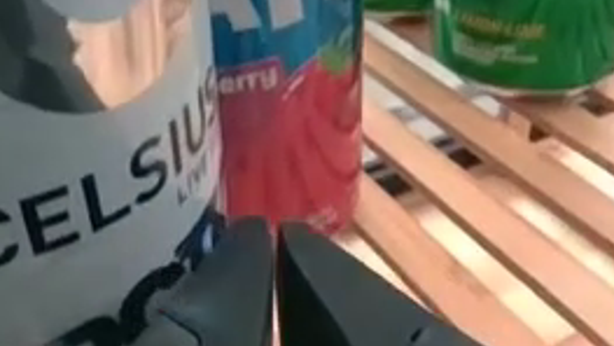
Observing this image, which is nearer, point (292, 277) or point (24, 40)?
point (24, 40)

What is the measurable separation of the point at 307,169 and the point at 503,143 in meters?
0.089

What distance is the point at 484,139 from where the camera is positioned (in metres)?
0.252

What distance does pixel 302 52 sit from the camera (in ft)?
0.539

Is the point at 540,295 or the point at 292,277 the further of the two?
the point at 540,295

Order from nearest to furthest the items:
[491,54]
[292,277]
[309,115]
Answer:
[292,277]
[309,115]
[491,54]

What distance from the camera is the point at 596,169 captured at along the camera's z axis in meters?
0.250

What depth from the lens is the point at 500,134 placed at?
0.254 metres

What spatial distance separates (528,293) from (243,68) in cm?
9.7

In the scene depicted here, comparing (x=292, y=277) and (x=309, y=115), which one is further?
(x=309, y=115)

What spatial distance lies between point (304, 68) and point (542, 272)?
3.39 inches

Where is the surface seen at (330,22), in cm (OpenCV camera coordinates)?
(0.5, -3.3, 16.6)

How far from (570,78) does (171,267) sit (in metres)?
0.193

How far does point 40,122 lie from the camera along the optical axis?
0.243 feet

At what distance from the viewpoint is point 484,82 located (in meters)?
0.263

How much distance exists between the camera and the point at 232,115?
16.8cm

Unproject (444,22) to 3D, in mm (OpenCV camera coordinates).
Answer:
(46, -52, 264)

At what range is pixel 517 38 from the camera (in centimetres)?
24.7

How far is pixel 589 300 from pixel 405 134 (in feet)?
0.268

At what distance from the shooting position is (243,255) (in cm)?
9.1

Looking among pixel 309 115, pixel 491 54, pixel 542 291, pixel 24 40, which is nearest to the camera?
pixel 24 40

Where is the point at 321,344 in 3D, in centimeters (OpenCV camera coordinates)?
(0.1, 1.8, 8.0)

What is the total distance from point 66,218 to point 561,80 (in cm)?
20.6
